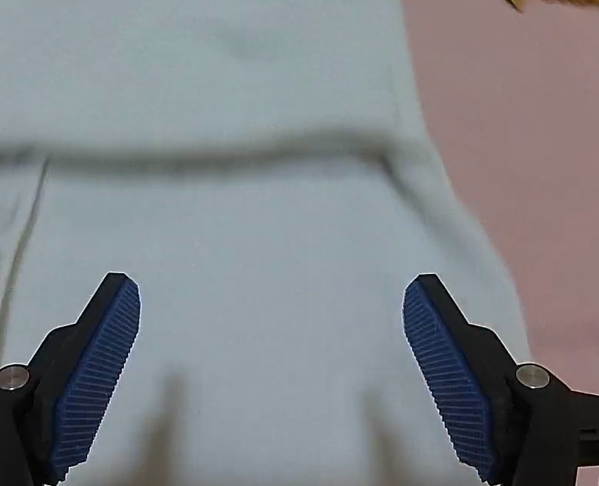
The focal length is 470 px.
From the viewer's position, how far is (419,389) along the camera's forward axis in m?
0.188

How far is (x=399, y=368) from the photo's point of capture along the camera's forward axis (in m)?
0.192

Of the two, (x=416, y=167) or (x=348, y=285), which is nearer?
(x=348, y=285)

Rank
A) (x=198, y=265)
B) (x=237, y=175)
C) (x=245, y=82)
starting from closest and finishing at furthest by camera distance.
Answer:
1. (x=198, y=265)
2. (x=237, y=175)
3. (x=245, y=82)

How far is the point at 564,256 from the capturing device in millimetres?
246

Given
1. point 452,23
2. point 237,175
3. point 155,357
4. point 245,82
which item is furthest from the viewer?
point 452,23

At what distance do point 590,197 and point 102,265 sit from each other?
297mm

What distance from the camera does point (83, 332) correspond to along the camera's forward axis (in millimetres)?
89

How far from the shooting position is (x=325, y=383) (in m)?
0.187

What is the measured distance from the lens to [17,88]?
0.242 meters

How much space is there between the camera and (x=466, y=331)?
3.64 inches

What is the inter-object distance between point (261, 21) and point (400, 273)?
20.1 cm

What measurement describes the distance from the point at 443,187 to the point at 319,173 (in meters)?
0.067

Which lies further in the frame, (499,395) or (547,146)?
(547,146)

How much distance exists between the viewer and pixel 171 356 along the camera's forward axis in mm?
184

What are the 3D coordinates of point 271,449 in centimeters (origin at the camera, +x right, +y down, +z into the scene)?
(-1.0, 8.1, 17.0)

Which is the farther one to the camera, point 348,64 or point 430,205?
point 348,64

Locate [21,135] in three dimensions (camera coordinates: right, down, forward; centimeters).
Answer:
(-15.5, -5.6, 22.6)

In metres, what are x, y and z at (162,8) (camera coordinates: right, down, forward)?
(-0.098, -0.166, 0.297)

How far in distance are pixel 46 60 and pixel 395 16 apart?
24.8 cm

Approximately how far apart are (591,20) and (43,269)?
1.852 feet

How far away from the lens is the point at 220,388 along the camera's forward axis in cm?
18.1

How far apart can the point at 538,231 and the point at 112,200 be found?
235mm
